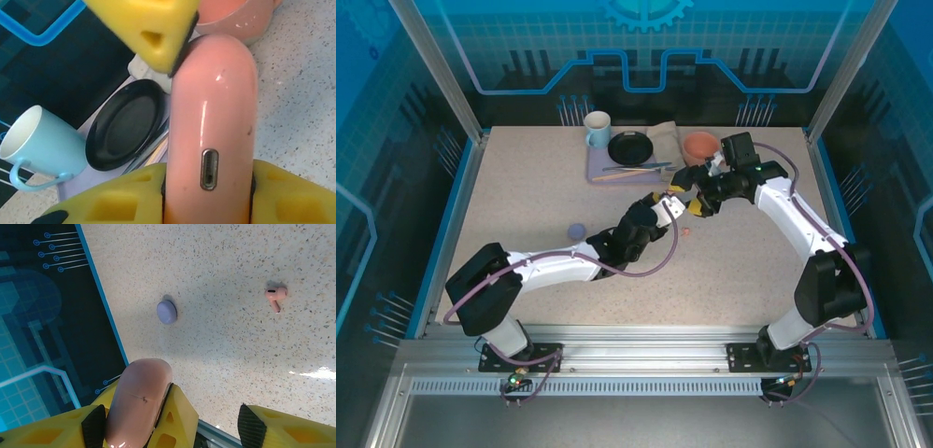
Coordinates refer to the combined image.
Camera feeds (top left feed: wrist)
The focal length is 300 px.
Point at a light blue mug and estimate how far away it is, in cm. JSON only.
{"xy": [37, 143], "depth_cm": 39.6}
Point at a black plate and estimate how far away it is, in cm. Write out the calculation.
Position in the image: (123, 124)
Edge pixels: (89, 164), (160, 87)
Span in pixels = √((160 - 89)² + (164 - 87)²) = 105 px
Physical span ≈ 14.8 cm
Distance from the camera = focal length × physical span / span in pixels = 300 × 14.8 / 105 = 42.3 cm
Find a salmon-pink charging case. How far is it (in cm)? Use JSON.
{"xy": [208, 132], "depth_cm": 6.0}
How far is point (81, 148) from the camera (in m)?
0.45
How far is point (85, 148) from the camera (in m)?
0.45
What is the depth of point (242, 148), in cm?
6.3
